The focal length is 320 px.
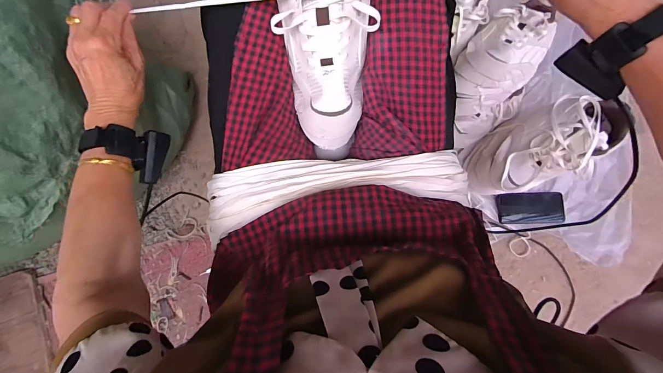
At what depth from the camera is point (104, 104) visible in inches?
14.47

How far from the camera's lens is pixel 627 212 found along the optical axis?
28.77 inches

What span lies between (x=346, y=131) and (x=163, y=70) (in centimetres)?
53.6

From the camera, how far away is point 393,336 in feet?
0.693

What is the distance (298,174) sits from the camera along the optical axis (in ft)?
1.306

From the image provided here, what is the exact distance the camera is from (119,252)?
332 millimetres

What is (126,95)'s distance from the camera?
37.4cm

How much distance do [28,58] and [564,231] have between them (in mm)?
1061

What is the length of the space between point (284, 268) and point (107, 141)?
0.837ft

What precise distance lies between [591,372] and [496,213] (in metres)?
0.657

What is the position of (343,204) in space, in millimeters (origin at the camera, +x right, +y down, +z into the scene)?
(13, 19, 339)

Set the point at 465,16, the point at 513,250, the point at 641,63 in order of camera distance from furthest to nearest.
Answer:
the point at 513,250, the point at 465,16, the point at 641,63

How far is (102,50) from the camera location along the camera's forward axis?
1.110 feet

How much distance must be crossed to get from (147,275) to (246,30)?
686 millimetres

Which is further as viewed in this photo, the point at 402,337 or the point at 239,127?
the point at 239,127

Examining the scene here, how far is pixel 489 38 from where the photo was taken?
0.684m

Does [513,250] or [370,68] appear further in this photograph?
[513,250]

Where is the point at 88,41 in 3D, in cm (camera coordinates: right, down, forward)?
(-25.6, -15.3, 33.4)

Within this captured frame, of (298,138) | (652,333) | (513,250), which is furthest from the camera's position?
(513,250)

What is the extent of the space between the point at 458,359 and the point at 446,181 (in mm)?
232

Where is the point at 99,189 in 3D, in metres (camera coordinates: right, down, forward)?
(-0.247, 0.003, 0.337)

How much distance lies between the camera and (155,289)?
0.797 metres

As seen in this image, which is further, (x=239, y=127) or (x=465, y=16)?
(x=465, y=16)
